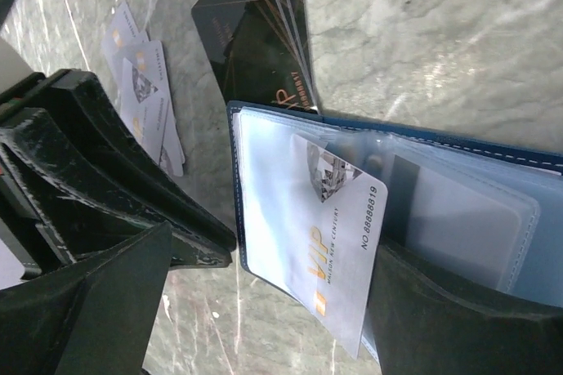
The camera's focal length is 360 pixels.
finger-to-wallet at (500, 210) gap (centimetres) ... 8.6
